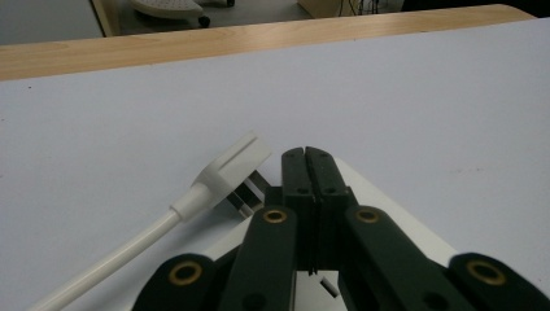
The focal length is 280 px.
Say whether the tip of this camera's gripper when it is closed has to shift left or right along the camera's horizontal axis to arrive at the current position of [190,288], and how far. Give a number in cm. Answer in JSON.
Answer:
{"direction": "left", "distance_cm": 2.6}

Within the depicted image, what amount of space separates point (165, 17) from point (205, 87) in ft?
4.994

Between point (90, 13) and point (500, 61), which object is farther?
point (90, 13)

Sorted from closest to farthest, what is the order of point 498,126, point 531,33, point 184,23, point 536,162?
point 536,162, point 498,126, point 531,33, point 184,23

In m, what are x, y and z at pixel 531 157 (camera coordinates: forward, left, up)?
(0.200, -0.183, -0.001)

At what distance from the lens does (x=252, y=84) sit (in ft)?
0.738

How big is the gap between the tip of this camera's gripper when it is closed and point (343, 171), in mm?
38

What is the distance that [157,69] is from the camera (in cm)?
22.8

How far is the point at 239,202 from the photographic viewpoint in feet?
0.454

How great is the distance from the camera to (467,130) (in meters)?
0.214

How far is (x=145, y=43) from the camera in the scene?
0.290 meters

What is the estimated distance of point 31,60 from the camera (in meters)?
0.254

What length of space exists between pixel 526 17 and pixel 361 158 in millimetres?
468

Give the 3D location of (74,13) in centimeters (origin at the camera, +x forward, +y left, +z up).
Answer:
(105.3, 75.8, 53.7)

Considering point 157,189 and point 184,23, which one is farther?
point 184,23

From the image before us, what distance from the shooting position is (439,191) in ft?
0.564

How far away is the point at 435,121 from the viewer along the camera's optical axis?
0.217 m

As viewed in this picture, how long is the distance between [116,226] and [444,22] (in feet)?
1.528

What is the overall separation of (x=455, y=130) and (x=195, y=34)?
0.272 metres

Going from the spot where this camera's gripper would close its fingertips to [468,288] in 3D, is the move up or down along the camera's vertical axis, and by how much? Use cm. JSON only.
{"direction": "down", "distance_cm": 1.8}

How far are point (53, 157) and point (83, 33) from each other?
124.2 cm

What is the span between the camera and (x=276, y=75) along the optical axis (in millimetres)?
237

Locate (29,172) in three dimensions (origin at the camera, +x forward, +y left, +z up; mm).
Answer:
(155, 136, -10)

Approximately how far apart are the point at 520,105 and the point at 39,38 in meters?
1.446

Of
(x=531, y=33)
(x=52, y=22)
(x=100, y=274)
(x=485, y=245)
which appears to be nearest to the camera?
(x=100, y=274)

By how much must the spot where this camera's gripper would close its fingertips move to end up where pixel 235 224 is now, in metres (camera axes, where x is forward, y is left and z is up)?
(0.032, 0.030, -0.028)
